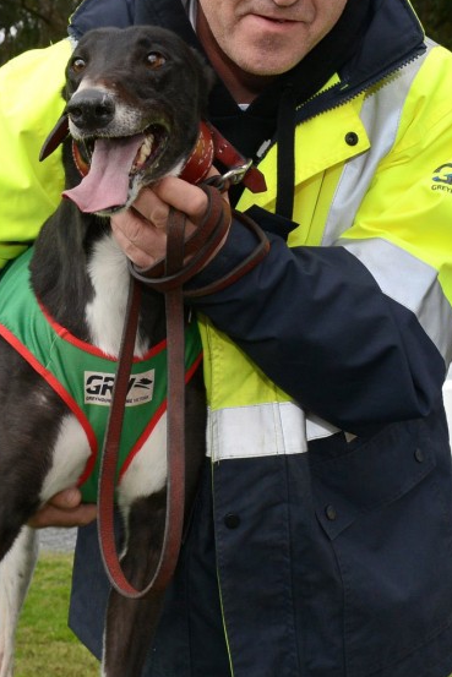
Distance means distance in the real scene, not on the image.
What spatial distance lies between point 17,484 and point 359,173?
92cm

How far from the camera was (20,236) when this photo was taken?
2.90 meters

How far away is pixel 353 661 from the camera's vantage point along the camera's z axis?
2746 mm

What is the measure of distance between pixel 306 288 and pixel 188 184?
291 millimetres

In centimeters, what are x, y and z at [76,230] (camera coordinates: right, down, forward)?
(-30, -21, 276)

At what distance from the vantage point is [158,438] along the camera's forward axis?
9.26 ft

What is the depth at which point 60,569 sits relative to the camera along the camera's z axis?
8.95 meters

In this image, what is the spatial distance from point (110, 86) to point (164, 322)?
527 millimetres

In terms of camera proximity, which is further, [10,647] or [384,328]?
[10,647]

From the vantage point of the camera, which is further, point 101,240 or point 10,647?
point 10,647

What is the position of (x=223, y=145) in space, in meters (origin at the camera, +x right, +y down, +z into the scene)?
(-0.01, -0.37, 2.67)

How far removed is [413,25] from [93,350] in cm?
90

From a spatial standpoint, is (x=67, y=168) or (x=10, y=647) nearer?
(x=67, y=168)

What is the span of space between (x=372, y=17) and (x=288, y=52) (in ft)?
0.74

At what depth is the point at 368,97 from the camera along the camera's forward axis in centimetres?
276

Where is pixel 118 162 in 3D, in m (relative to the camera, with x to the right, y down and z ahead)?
(-0.19, -0.32, 2.48)

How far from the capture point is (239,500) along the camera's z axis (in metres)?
2.73

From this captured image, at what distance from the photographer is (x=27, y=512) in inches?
111

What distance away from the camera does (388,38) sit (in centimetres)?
272

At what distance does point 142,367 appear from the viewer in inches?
109

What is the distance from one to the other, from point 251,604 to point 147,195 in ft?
2.78
